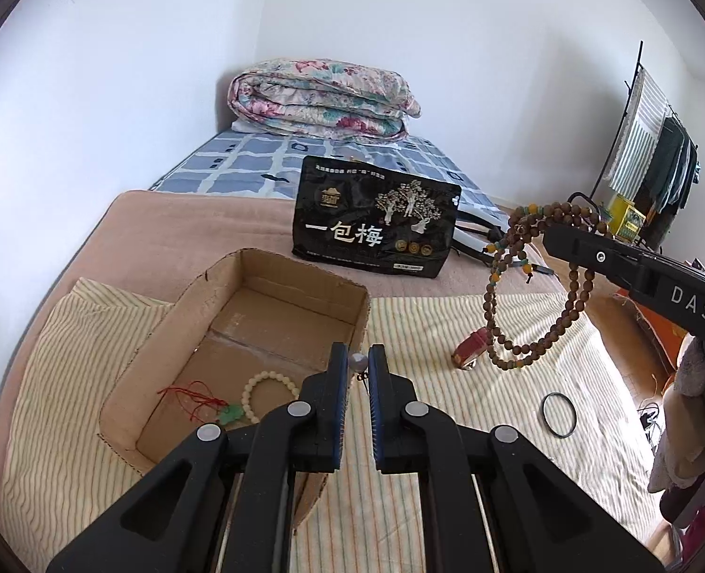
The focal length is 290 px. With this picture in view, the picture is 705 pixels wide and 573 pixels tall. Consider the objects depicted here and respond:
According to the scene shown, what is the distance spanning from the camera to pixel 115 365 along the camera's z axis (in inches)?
8.90

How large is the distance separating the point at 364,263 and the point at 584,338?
432 mm

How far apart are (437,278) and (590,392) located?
33.0 centimetres

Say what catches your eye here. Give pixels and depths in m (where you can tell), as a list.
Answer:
- black snack bag [378, 217]: 0.410 m
- folded quilt [322, 98]: 0.919 m
- striped cloth [398, 523]: 0.188 m
- black hair tie [559, 415]
- cream bead bracelet [255, 392]
- open cardboard box [260, 306]: 0.336 m

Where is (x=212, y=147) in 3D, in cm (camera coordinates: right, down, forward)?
(-46.7, -45.8, 80.7)

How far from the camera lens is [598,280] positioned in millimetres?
1353

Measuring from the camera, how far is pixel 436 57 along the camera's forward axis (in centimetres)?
115.3

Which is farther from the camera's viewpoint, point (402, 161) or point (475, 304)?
point (402, 161)

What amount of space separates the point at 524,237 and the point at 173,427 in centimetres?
31.2

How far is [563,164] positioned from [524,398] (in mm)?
2084

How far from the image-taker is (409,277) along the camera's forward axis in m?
0.454

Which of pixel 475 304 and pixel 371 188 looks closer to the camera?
pixel 371 188

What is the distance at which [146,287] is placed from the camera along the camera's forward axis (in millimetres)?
319

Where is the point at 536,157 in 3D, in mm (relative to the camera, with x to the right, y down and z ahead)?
(1253, -868, 1552)

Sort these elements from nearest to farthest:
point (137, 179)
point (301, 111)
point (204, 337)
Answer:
point (204, 337)
point (137, 179)
point (301, 111)

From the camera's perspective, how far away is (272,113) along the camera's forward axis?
90.9cm

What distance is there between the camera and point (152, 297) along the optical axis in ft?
1.019

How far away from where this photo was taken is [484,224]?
0.671m
